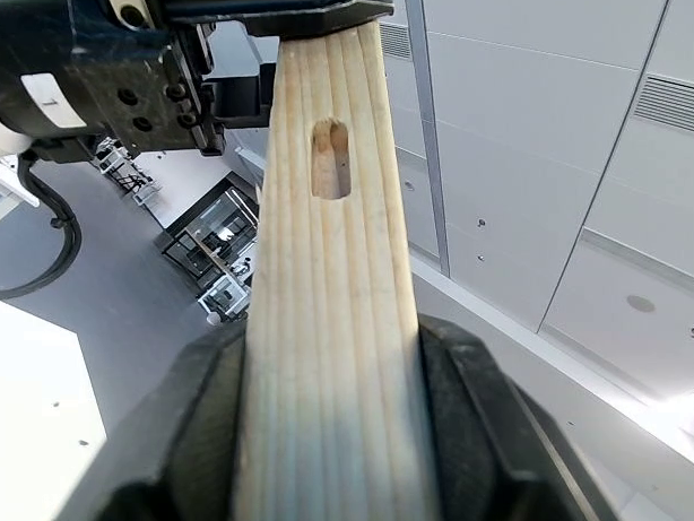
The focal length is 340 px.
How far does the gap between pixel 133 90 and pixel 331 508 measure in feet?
0.46

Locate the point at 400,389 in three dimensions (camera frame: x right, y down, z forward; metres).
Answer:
(0.012, 0.029, 0.076)

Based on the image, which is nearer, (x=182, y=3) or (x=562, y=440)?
(x=562, y=440)

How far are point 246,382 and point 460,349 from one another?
0.05 metres

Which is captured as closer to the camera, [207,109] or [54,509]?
[207,109]

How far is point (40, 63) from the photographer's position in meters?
0.12

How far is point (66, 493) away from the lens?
1.320 feet

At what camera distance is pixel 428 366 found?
77 millimetres

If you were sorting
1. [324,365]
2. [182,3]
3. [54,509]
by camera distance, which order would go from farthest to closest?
[54,509] → [182,3] → [324,365]

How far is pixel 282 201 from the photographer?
0.341 ft

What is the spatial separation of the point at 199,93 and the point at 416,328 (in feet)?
0.40

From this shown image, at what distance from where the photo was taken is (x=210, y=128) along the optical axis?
147mm

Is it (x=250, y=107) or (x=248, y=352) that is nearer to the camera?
(x=248, y=352)

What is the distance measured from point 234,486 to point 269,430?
0.042 ft

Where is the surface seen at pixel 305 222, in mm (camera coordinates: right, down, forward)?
(-12, -11, 100)

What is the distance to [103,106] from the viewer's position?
0.13m

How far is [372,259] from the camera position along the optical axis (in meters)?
0.09

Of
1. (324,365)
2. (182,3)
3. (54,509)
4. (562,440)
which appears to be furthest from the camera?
(54,509)

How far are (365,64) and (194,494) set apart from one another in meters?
0.13

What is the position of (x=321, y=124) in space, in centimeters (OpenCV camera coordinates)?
(-0.8, -4.4, 11.7)

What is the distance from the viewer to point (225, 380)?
0.233 ft

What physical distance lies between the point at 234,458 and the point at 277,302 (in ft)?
0.12

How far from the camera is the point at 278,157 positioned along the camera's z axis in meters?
0.11
